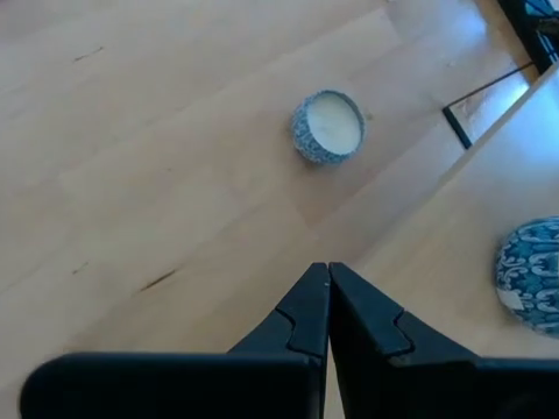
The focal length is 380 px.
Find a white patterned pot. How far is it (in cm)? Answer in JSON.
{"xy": [328, 137], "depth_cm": 31.4}
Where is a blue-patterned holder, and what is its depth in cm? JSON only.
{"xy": [528, 283], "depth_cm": 18.1}
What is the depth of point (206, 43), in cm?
31.7
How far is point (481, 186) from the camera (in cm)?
21.1
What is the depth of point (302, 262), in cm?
31.9
